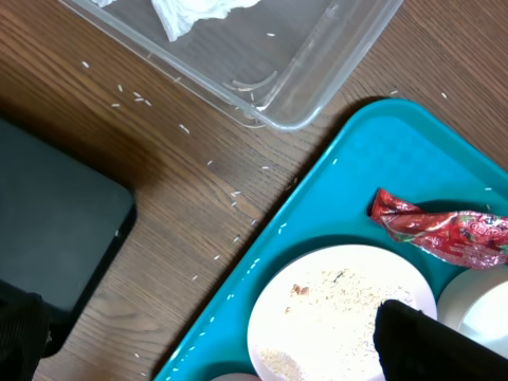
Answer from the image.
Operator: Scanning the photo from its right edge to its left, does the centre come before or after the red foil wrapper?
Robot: after
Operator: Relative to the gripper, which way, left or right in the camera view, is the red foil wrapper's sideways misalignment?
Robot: right
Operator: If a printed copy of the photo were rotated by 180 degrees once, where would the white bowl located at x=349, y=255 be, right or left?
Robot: left
